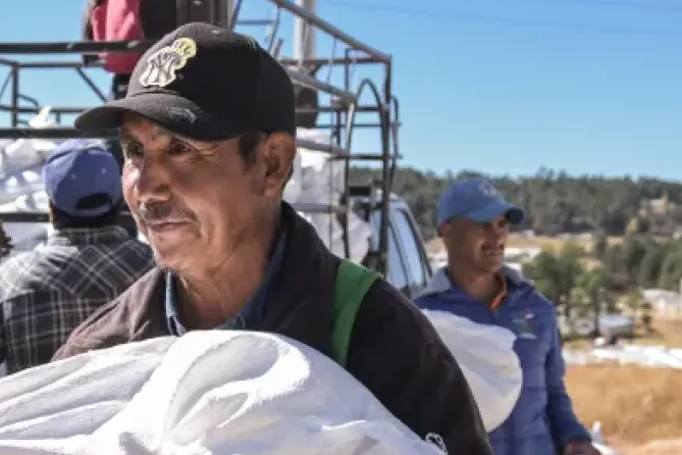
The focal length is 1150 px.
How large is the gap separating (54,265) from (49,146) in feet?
9.85

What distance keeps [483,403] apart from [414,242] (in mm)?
5038

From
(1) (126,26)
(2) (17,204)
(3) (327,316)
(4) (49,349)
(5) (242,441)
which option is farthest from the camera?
(2) (17,204)

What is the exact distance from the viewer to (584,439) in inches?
153

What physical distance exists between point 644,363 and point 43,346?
1733 cm

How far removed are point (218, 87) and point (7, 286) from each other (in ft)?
6.66

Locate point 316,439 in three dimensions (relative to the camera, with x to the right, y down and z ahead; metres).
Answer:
(-0.03, 0.24, 1.29)

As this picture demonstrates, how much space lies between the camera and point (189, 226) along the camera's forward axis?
1532 mm

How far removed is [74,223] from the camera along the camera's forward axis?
337 centimetres

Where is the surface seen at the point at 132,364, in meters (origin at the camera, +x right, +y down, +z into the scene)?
(-0.26, 0.17, 1.44)

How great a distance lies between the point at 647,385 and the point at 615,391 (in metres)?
0.56

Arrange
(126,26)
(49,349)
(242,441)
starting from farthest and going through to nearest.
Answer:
(126,26) > (49,349) > (242,441)

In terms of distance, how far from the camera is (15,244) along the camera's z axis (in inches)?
217

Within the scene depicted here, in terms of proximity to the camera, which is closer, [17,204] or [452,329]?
[452,329]

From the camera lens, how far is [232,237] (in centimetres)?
156

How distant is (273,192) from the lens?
1598 millimetres

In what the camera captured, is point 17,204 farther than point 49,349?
Yes

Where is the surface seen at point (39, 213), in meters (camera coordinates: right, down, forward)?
(-1.10, -0.05, 4.16)

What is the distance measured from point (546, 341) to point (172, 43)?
2634mm

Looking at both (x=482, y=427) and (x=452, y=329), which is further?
(x=452, y=329)

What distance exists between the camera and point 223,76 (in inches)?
58.5

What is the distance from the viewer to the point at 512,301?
3.90 meters

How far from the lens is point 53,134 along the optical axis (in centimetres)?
388
